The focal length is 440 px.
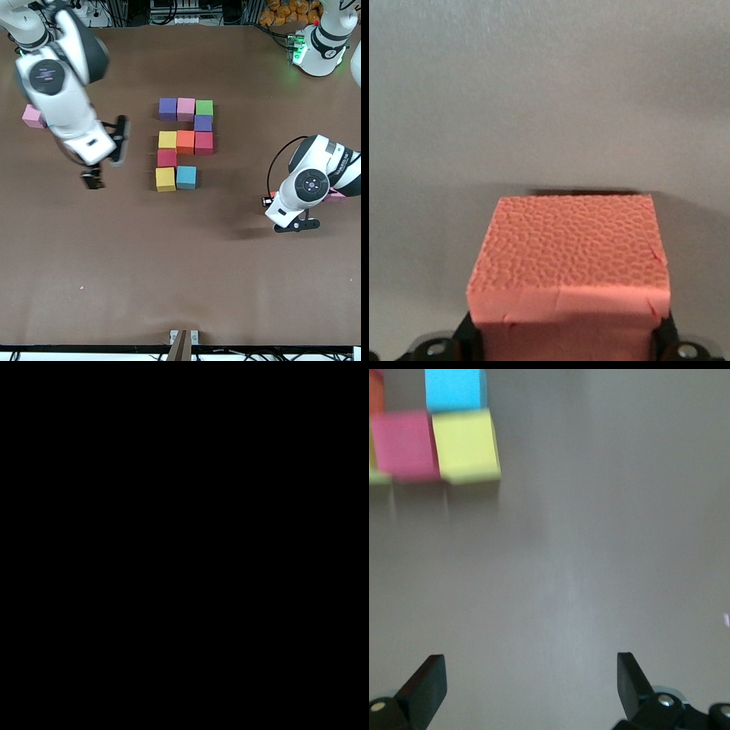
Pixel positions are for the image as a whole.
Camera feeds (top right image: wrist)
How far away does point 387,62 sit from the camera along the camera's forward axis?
0.188 meters

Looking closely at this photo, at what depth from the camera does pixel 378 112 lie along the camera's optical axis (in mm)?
197

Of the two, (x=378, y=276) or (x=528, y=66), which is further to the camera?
(x=378, y=276)

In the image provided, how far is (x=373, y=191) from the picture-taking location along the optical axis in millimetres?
211

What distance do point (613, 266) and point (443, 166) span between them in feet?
0.326

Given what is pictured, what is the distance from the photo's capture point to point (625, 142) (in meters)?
0.176

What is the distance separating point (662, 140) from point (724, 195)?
35 millimetres

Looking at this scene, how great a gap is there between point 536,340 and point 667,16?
0.393 ft

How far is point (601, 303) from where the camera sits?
124mm

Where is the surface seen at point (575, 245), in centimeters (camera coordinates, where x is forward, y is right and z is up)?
(14.1, 0.8, -2.1)

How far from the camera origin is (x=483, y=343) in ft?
0.447

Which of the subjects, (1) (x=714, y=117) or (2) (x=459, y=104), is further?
(2) (x=459, y=104)

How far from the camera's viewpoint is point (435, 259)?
0.711ft

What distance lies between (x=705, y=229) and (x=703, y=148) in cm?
3.5

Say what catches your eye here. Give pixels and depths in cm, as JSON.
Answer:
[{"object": "salmon-pink block", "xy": [568, 256], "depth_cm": 13.6}]

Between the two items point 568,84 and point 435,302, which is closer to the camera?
point 568,84

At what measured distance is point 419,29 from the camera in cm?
18.0

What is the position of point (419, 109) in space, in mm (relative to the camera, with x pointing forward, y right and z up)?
(192, -54, 30)
